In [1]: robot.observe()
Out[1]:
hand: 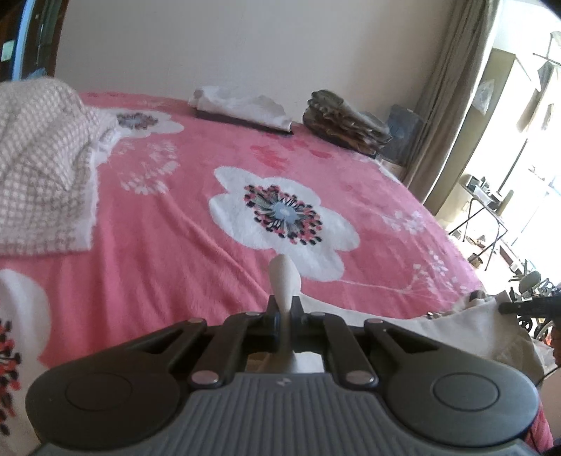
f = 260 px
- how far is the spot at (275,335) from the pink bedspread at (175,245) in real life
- I get 208 mm.
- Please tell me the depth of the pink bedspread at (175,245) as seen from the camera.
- About 268 mm from the camera.
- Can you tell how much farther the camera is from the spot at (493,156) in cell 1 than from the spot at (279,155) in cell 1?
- Something like 947 mm.
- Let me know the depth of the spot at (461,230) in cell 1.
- Estimated at 1958 mm.
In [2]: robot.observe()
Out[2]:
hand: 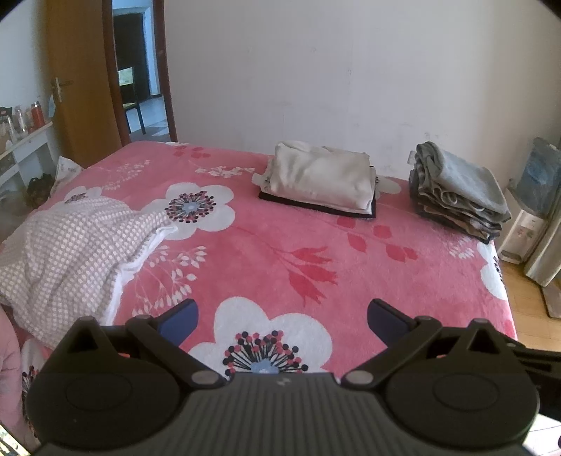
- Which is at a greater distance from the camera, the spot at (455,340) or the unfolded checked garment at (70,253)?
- I'd go with the unfolded checked garment at (70,253).
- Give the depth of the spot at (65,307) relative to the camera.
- I'd estimate 352 mm.
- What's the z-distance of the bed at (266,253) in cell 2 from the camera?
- 520 mm or so.
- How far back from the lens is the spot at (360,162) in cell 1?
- Looks like 754 mm.
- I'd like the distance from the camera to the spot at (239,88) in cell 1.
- 1393 mm.
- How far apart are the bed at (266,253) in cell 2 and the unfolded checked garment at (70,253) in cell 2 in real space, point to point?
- Best guess: 392 mm.
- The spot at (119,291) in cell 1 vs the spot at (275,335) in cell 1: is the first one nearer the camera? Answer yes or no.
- no
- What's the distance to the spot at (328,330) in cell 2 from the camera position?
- The camera is 400 mm from the spot at (328,330) in cell 2.
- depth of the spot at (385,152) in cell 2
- I'd estimate 1383 mm.
